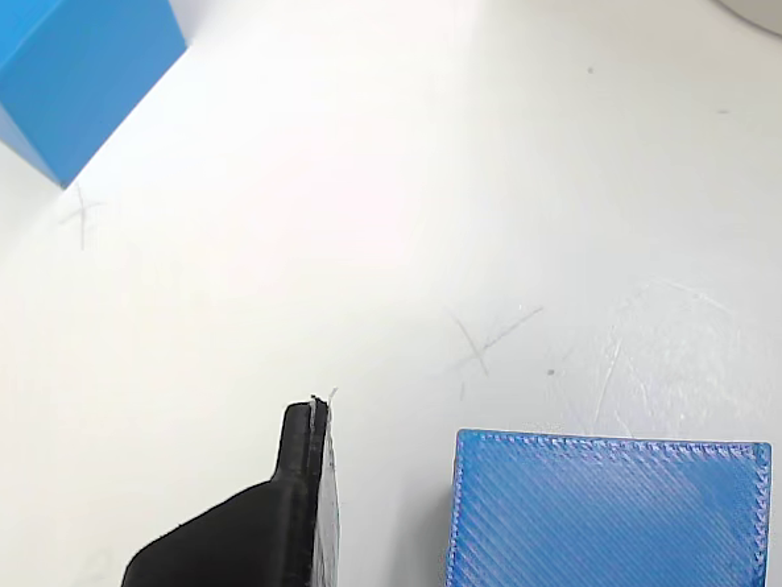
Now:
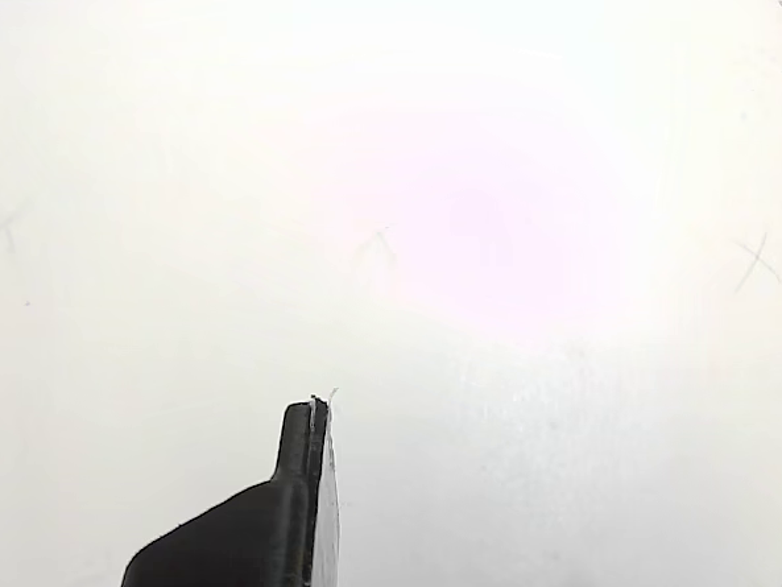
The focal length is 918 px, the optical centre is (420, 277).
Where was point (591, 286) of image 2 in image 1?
out of view
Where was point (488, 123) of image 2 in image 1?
out of view
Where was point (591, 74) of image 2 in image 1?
out of view
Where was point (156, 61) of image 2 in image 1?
[99, 520]
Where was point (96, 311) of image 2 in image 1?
out of view
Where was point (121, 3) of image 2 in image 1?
[66, 390]
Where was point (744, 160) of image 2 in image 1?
out of view
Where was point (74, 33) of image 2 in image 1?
[1, 422]
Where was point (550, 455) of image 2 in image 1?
out of view
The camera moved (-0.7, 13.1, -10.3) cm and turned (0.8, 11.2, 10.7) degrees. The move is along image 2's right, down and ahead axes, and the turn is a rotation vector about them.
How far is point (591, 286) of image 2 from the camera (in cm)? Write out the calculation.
Same point in image 1: out of view, so can't triangulate
Depth ≈ 23.6 cm
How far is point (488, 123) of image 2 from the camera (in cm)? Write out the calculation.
Same point in image 1: out of view, so can't triangulate
Depth ≈ 25.3 cm
